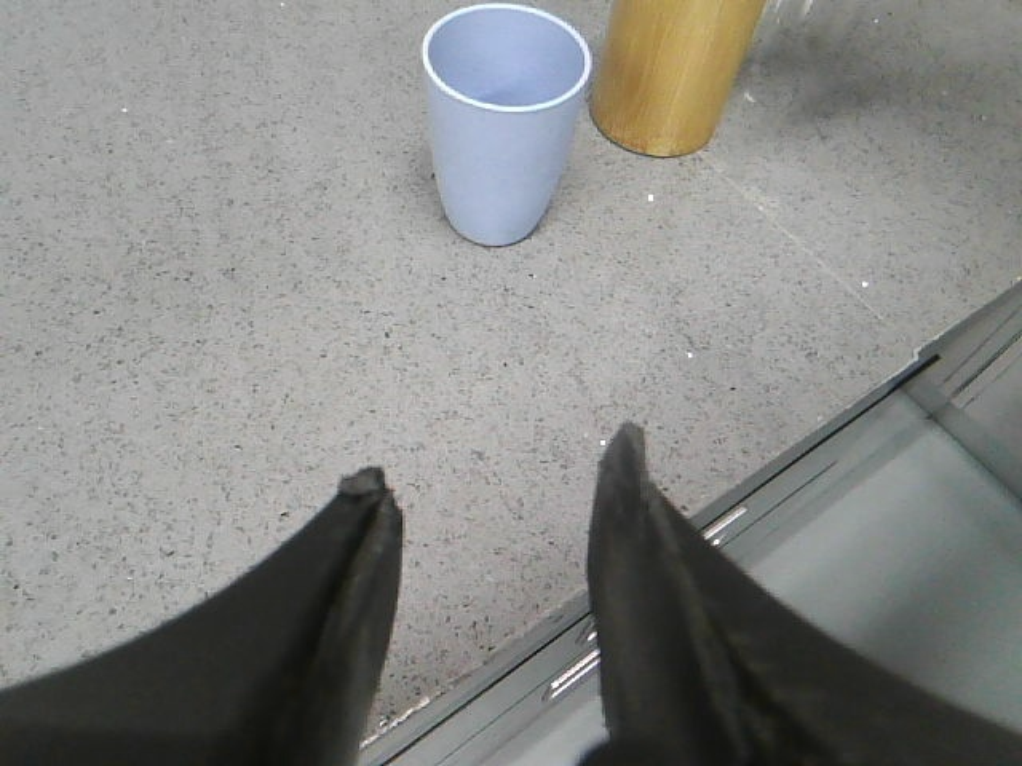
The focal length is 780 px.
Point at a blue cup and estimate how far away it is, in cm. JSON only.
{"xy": [508, 67], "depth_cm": 40.6}
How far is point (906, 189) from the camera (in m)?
0.49
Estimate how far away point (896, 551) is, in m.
1.23
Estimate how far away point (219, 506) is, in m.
0.34
